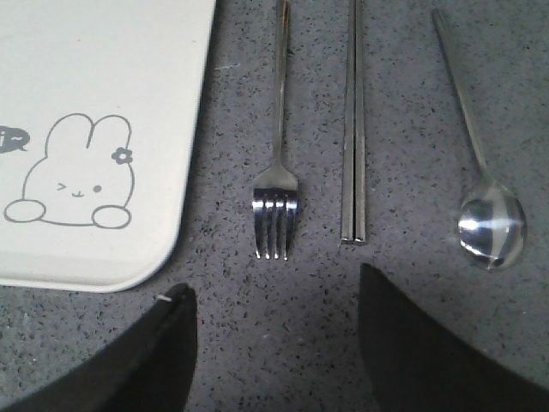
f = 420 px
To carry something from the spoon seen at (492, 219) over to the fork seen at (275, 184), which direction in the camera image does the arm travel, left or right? Left.
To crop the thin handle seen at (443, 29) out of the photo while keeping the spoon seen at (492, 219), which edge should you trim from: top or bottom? Top.
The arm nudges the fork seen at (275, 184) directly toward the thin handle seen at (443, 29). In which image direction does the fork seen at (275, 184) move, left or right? Right.
